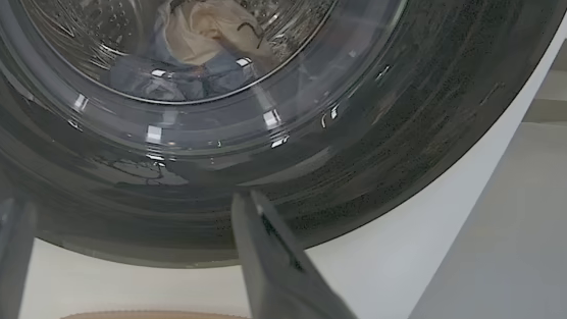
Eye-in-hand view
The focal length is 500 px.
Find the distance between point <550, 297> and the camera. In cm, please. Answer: 86.3 centimeters
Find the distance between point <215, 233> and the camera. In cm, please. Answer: 39.9 centimeters
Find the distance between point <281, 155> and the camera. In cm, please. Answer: 40.0 centimeters
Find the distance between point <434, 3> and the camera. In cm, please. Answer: 35.3 centimeters
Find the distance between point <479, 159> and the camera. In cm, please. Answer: 47.7 centimeters
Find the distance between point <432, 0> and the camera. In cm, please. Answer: 35.2 centimeters
